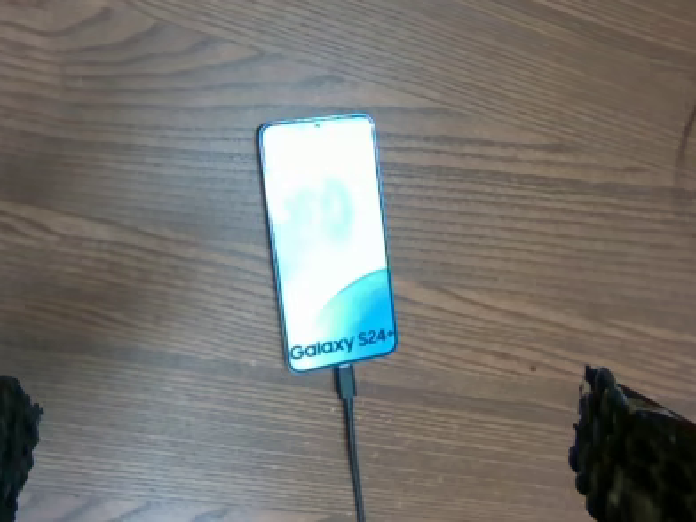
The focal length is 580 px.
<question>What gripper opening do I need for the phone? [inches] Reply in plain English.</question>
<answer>The width across the phone works out to 3 in.</answer>
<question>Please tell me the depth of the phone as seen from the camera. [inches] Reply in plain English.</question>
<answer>The depth of the phone is 14 in.</answer>
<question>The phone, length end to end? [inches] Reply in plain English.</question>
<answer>Physically, the phone is about 6 in in length.</answer>
